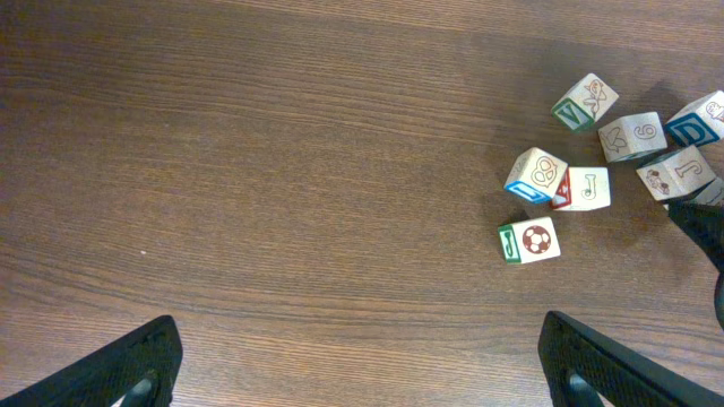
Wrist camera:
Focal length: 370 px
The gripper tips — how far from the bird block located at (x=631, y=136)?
Approx. 29.8 cm.
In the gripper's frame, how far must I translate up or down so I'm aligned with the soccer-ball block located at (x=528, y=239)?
Down: 7.0 cm.
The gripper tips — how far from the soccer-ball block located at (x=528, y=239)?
Approx. 21.5 cm.
